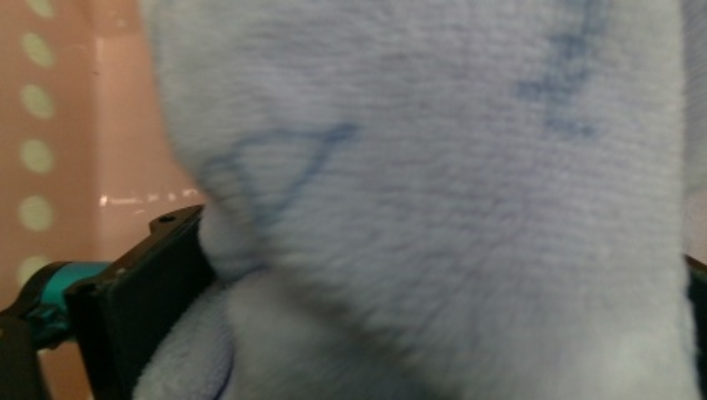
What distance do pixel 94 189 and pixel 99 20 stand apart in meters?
0.060

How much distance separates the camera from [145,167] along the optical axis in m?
0.119

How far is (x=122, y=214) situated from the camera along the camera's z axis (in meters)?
0.118

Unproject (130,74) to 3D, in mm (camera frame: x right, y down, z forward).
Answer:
(-77, -43, 124)

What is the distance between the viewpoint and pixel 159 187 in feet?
0.389

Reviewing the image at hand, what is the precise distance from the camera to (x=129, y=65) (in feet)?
0.406

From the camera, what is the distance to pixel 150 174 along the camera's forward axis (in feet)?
0.391

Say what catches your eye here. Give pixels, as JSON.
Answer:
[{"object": "cloth", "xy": [434, 207]}, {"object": "basket wall", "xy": [75, 125]}]

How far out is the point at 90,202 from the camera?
0.385 feet

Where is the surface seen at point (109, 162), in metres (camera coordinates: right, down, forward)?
(-0.082, -0.013, 0.120)

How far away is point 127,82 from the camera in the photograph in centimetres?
12.3

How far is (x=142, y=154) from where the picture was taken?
0.394 feet
